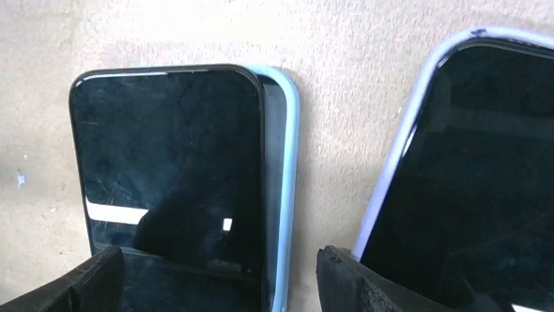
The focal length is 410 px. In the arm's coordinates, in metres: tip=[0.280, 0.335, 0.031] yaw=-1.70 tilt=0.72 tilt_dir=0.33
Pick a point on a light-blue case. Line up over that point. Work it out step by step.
Light-blue case: at (282, 168)
Where the gripper would land: (222, 252)
Gap right in the picture ≈ 0.020 m
Gap up in the picture ≈ 0.032 m
Picture right, in the arm's axes = (cos(yaw), sin(yaw)) = (cos(-1.70), sin(-1.70)) = (-0.129, -0.992)
Picture up, in the arm's axes = (-sin(yaw), cos(yaw)) = (0.992, -0.129)
Move = gap right * picture right + gap up * picture up = 0.020 * (-0.129, -0.992) + 0.032 * (0.992, -0.129) = (0.029, -0.024) m
Goal = tip + move = (0.280, 0.335) + (0.029, -0.024) = (0.309, 0.311) m
Length of the move = sqrt(0.029^2 + (-0.024)^2) = 0.038 m
Lined up already (within 0.02 m)? 0.038 >= 0.02, so no
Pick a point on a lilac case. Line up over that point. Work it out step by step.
Lilac case: at (515, 196)
Where the gripper would land: (222, 252)
Gap right in the picture ≈ 0.090 m
Gap up in the picture ≈ 0.027 m
Picture right, in the arm's axes = (cos(yaw), sin(yaw)) = (cos(-1.70), sin(-1.70)) = (-0.129, -0.992)
Picture up, in the arm's axes = (-sin(yaw), cos(yaw)) = (0.992, -0.129)
Move = gap right * picture right + gap up * picture up = 0.090 * (-0.129, -0.992) + 0.027 * (0.992, -0.129) = (0.015, -0.093) m
Goal = tip + move = (0.280, 0.335) + (0.015, -0.093) = (0.295, 0.242) m
Length of the move = sqrt(0.015^2 + (-0.093)^2) = 0.094 m
Lined up already (within 0.02 m)? 0.094 >= 0.02, so no
